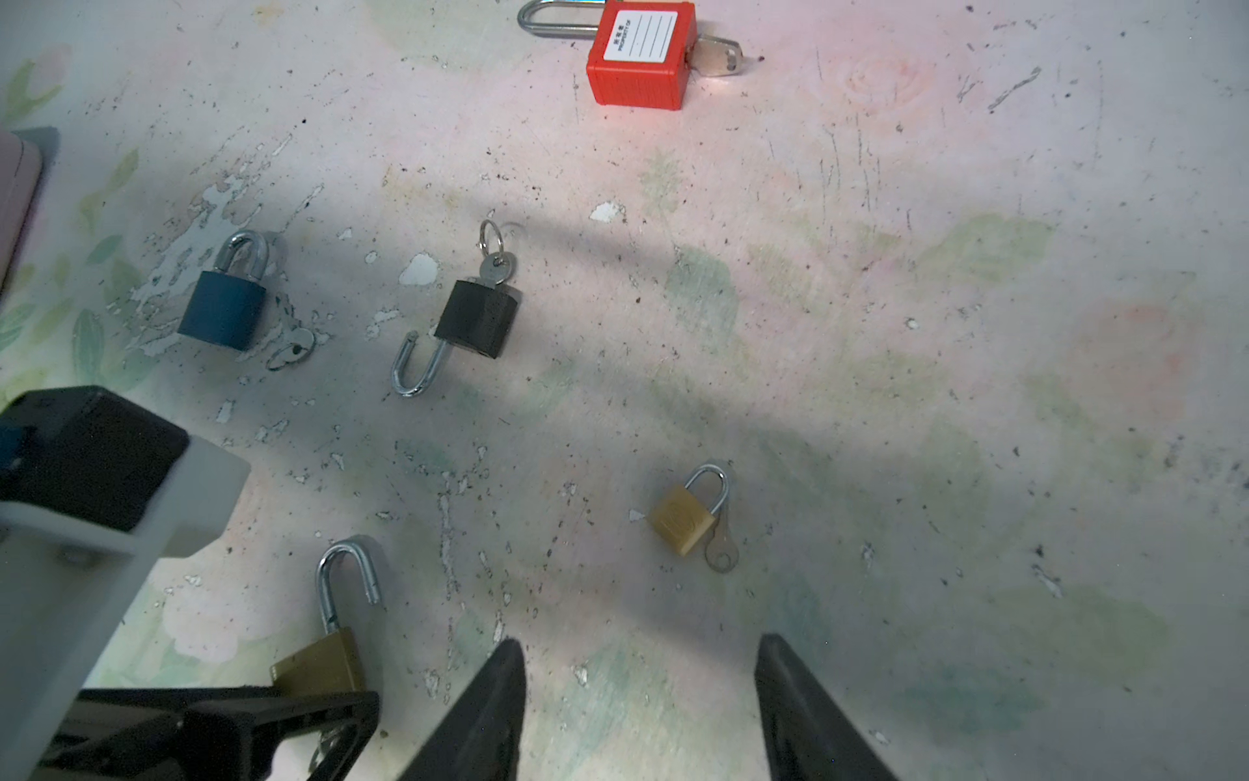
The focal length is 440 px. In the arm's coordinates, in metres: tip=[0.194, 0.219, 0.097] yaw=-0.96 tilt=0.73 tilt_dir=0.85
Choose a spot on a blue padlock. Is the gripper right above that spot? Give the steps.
Blue padlock: pixel (228, 299)
Going straight down, the gripper lands at: (675, 596)
Error right in the picture: about -0.231 m
Error up in the picture: about 0.135 m
Picture right, in the arm's axes = (cos(yaw), sin(yaw)) = (cos(-0.96), sin(-0.96)) = (0.574, -0.819)
Picture up, in the arm's axes = (-sin(yaw), cos(yaw)) = (0.819, 0.574)
Move = error right * picture right + error up * picture up = -0.231 * (0.574, -0.819) + 0.135 * (0.819, 0.574) = (-0.022, 0.267) m
New position = tip + move = (0.194, 0.219) + (-0.022, 0.267) = (0.172, 0.486) m
Length of the move = sqrt((-0.022)^2 + 0.267^2) = 0.268 m
Lined up (within 0.02 m)? 0.268 >= 0.02, so no
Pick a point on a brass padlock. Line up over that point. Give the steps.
Brass padlock: pixel (683, 519)
Going straight down, the gripper lands at: (675, 596)
Error right in the picture: about 0.005 m
Error up in the picture: about 0.028 m
Picture right, in the arm's axes = (cos(yaw), sin(yaw)) = (cos(-0.96), sin(-0.96)) = (0.574, -0.819)
Picture up, in the arm's axes = (-sin(yaw), cos(yaw)) = (0.819, 0.574)
Move = error right * picture right + error up * picture up = 0.005 * (0.574, -0.819) + 0.028 * (0.819, 0.574) = (0.026, 0.012) m
New position = tip + move = (0.194, 0.219) + (0.026, 0.012) = (0.220, 0.231) m
Length of the move = sqrt(0.026^2 + 0.012^2) = 0.029 m
Lined up before moving (within 0.02 m)? 0.029 >= 0.02, so no
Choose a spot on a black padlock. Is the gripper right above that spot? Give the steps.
Black padlock: pixel (479, 313)
Going straight down, the gripper lands at: (675, 596)
Error right in the picture: about -0.086 m
Error up in the picture: about 0.115 m
Picture right, in the arm's axes = (cos(yaw), sin(yaw)) = (cos(-0.96), sin(-0.96)) = (0.574, -0.819)
Picture up, in the arm's axes = (-sin(yaw), cos(yaw)) = (0.819, 0.574)
Move = error right * picture right + error up * picture up = -0.086 * (0.574, -0.819) + 0.115 * (0.819, 0.574) = (0.045, 0.136) m
New position = tip + move = (0.194, 0.219) + (0.045, 0.136) = (0.239, 0.355) m
Length of the move = sqrt(0.045^2 + 0.136^2) = 0.143 m
Lined up (within 0.02 m)? 0.143 >= 0.02, so no
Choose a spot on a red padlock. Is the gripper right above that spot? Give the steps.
Red padlock: pixel (648, 47)
Going straight down, the gripper lands at: (675, 596)
Error right in the picture: about -0.003 m
Error up in the picture: about 0.229 m
Picture right, in the arm's axes = (cos(yaw), sin(yaw)) = (cos(-0.96), sin(-0.96)) = (0.574, -0.819)
Picture up, in the arm's axes = (-sin(yaw), cos(yaw)) = (0.819, 0.574)
Move = error right * picture right + error up * picture up = -0.003 * (0.574, -0.819) + 0.229 * (0.819, 0.574) = (0.186, 0.134) m
New position = tip + move = (0.194, 0.219) + (0.186, 0.134) = (0.380, 0.353) m
Length of the move = sqrt(0.186^2 + 0.134^2) = 0.229 m
Lined up (within 0.02 m)? 0.229 >= 0.02, so no
